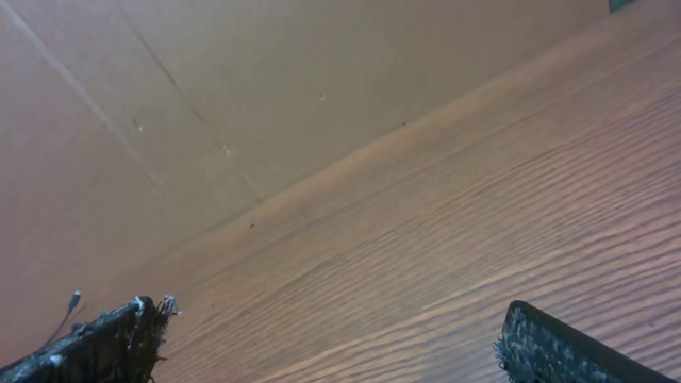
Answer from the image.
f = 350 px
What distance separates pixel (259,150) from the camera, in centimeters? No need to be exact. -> about 61 cm
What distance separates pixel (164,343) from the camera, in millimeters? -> about 439 mm
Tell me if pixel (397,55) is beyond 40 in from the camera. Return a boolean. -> false
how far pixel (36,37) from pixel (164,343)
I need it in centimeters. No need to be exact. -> about 49 cm
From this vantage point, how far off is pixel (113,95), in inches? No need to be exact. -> about 22 in
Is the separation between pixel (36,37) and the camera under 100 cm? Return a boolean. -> true
